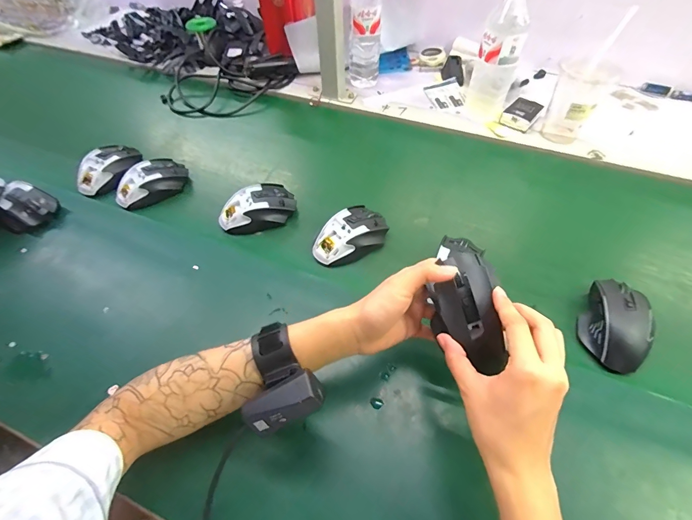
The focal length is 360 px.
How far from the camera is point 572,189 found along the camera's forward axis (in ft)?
2.519

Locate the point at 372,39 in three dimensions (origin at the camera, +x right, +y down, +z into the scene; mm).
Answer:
(51, -428, 706)

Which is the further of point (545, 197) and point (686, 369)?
point (545, 197)

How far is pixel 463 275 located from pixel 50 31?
1273 mm

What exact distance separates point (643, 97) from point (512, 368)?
2.576ft

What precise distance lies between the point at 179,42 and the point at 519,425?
102.2 cm

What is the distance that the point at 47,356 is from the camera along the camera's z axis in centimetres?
43.1

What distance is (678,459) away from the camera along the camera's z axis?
1.175 feet

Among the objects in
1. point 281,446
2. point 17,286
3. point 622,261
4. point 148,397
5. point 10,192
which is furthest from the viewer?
point 622,261

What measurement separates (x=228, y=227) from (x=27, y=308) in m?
0.276

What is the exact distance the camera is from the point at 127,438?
0.314 metres

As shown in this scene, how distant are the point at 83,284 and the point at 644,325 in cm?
70.3

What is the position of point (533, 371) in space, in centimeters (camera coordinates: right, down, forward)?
(13.8, 8.2, 26.7)

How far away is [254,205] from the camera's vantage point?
53.9 cm

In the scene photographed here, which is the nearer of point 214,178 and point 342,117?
point 214,178

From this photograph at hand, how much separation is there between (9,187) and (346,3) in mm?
632

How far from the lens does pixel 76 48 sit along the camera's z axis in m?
1.009

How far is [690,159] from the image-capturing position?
618mm

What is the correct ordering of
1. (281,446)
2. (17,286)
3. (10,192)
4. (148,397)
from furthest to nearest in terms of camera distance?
(10,192) > (17,286) > (281,446) > (148,397)

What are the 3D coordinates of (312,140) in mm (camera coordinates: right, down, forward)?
(-71, -255, 773)

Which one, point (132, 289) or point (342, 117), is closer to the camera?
point (132, 289)

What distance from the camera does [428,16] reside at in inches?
30.90

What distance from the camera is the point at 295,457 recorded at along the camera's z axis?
364mm
